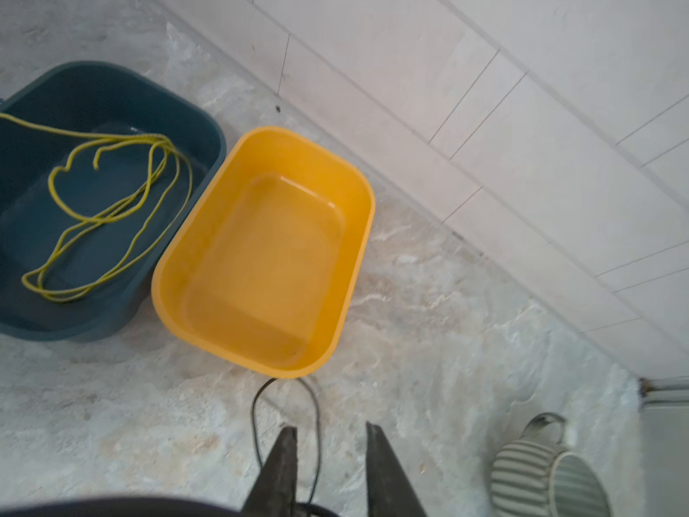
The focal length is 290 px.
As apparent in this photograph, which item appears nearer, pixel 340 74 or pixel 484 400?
pixel 484 400

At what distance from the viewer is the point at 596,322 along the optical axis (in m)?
0.496

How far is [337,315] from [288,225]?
138 millimetres

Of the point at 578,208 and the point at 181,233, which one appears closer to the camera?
the point at 181,233

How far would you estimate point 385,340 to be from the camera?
351 mm

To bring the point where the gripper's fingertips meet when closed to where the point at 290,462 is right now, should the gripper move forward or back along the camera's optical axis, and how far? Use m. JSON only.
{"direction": "back", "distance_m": 0.017}

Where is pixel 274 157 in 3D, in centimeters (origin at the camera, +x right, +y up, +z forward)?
(-8.7, 11.3, 36.0)

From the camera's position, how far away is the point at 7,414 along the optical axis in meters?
0.203

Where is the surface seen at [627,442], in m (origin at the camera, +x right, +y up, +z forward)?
(0.421, -0.256, 0.435)

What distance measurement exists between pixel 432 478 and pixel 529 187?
0.362 meters

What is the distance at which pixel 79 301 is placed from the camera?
246 mm

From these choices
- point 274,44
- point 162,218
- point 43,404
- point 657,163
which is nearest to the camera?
point 43,404

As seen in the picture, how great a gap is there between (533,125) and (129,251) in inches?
18.08

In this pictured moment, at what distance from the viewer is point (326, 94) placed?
0.448 m

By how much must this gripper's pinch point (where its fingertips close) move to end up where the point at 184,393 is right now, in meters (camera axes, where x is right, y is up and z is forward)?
(-0.142, -0.059, 0.162)

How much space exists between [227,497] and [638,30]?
1.718 ft

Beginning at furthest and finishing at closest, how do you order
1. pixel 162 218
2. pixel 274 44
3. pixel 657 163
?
pixel 274 44 → pixel 657 163 → pixel 162 218

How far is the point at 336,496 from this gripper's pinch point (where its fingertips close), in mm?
233

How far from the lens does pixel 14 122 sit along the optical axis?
23.2 cm

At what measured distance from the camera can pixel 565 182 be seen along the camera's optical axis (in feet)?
1.267

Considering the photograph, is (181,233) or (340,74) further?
(340,74)

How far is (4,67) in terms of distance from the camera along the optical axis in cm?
31.6

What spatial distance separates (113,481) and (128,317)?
0.398 ft

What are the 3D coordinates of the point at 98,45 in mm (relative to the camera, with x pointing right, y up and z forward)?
(-312, 252, 373)

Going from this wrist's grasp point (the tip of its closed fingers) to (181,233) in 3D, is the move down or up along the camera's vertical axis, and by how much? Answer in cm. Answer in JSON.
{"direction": "up", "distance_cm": 7.6}

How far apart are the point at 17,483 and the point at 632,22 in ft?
1.991

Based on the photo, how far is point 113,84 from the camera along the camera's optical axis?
298 millimetres
